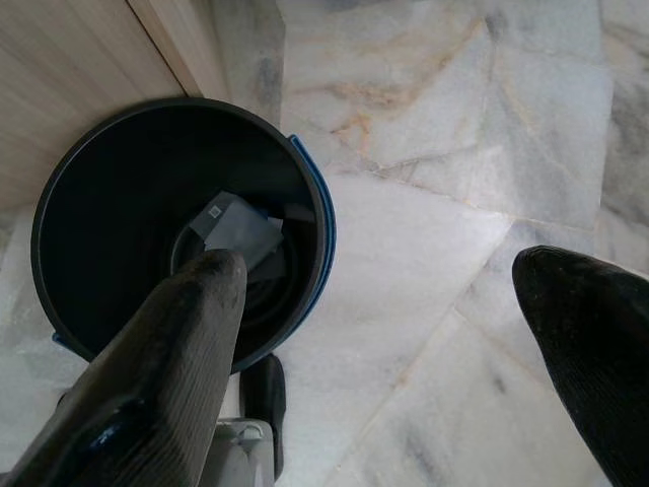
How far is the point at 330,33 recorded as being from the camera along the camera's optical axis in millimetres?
721

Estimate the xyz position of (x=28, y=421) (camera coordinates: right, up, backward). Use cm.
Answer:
(-45.5, -27.9, -62.9)

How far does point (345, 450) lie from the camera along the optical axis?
626 mm

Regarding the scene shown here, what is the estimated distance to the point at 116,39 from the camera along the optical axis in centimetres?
30.2

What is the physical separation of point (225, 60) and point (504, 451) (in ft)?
2.603

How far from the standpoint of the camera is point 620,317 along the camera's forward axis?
0.212 feet

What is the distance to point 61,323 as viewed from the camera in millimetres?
380

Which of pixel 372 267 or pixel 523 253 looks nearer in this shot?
pixel 523 253

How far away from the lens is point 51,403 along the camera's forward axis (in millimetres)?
631

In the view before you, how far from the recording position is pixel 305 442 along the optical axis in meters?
0.627

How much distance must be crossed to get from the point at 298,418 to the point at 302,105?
1.685 feet

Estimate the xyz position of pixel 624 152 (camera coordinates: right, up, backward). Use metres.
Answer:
(0.518, 0.151, -0.701)

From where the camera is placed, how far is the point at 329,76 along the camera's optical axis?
0.710 meters

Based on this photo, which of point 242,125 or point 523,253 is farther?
point 242,125

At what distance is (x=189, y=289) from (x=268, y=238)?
580mm

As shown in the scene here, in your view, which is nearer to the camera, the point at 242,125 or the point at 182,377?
the point at 182,377

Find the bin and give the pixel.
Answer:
[111, 182]

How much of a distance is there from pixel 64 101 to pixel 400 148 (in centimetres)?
49.1
